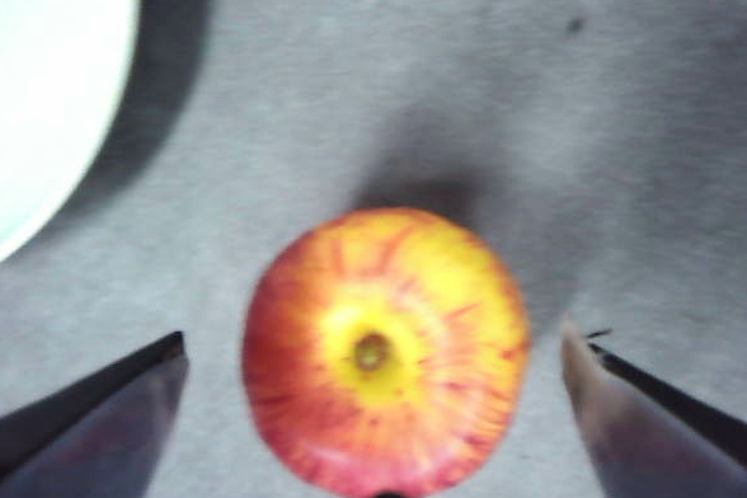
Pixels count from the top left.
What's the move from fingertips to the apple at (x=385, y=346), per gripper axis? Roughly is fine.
1 mm to the right, 4 mm up and 6 mm back
